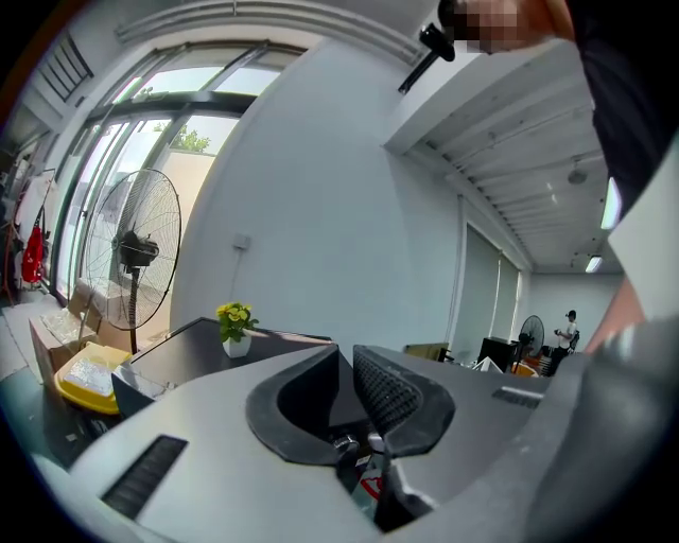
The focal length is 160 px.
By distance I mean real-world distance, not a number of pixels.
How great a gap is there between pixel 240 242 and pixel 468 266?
255.5cm

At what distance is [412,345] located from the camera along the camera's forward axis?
1.250 meters

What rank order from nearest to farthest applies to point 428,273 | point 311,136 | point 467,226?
point 311,136 < point 428,273 < point 467,226

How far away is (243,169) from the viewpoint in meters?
0.852

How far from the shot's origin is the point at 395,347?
120.1cm

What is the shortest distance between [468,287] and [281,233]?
2.352m

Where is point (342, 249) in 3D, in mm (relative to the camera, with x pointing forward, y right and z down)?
(1061, -3, -138)

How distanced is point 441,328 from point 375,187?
4.820 ft

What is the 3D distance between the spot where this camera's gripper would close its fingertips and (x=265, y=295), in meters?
0.924

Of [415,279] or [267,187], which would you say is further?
[415,279]

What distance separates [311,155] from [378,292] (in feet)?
3.654

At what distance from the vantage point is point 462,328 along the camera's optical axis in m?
1.824

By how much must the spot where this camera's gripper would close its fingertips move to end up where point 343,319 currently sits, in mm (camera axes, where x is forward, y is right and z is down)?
(944, -4, 281)

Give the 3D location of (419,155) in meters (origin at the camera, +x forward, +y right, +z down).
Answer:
(1.264, 0.742, -1.112)

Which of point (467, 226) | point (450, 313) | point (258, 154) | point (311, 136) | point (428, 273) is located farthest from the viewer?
point (467, 226)

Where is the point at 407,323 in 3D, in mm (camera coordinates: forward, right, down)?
(1247, 544, 449)

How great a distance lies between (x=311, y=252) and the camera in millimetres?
994

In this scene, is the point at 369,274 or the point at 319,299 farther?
the point at 369,274

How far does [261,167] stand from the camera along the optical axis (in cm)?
89.0

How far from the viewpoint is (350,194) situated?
1092mm

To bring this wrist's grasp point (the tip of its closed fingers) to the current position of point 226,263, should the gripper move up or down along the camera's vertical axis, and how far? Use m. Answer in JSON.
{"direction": "up", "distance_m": 0.094}

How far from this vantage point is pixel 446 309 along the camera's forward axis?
1.441 metres

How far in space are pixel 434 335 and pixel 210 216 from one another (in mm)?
2041

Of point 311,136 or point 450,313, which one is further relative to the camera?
point 450,313

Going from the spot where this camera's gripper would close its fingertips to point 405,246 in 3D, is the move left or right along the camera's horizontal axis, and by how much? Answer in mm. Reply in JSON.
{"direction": "right", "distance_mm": 506}

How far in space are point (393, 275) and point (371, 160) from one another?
0.960m

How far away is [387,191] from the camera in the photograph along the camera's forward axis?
120.4 centimetres
